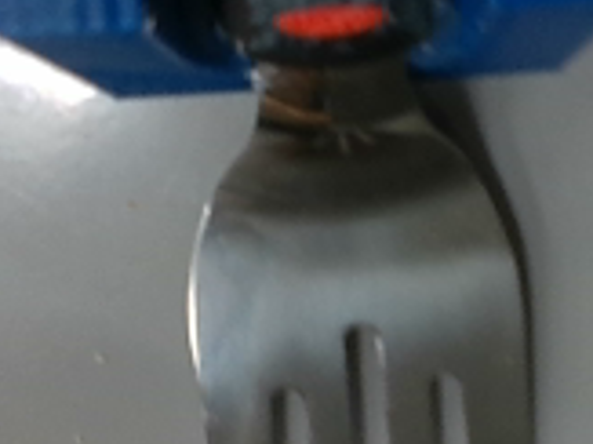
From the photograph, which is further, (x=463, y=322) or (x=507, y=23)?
(x=463, y=322)

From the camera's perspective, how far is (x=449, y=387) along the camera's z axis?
0.14 metres

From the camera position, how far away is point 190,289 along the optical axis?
0.14 m

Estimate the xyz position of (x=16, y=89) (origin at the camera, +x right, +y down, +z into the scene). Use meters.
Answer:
(-0.033, -0.016, 0.138)

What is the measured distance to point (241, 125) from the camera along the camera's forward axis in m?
0.14

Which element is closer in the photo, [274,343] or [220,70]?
[220,70]

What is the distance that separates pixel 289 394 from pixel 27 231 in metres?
0.04

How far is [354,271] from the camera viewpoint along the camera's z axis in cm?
13.7

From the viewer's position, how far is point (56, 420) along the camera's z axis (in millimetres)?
150

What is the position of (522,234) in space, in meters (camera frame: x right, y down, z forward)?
(0.029, 0.002, 0.140)

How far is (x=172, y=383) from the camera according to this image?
0.486ft

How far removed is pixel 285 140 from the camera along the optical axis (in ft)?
0.43

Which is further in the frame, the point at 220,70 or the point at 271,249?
the point at 271,249

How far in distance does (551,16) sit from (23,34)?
41 mm

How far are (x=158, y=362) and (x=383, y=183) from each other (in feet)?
0.13

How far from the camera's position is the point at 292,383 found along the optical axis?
14.4 centimetres

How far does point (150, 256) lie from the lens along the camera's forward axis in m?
0.14

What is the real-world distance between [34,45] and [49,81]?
0.05m

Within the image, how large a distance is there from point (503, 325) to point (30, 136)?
63mm

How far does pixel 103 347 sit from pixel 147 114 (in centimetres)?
3.1

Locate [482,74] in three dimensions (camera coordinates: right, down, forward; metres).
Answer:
(0.020, -0.016, 0.121)
